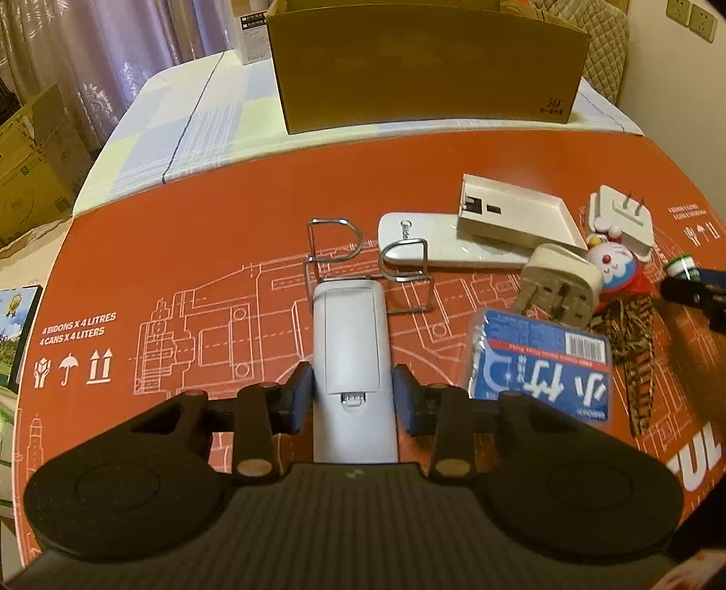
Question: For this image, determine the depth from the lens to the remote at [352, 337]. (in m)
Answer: approximately 0.157 m

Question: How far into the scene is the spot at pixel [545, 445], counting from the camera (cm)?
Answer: approximately 6.1 cm

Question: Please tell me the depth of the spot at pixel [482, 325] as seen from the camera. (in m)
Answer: approximately 0.156 m

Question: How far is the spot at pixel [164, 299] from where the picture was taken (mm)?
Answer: approximately 207 mm

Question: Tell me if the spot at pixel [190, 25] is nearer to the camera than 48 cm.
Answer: no

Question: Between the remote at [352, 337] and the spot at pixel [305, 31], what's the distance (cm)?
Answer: approximately 24.5 cm

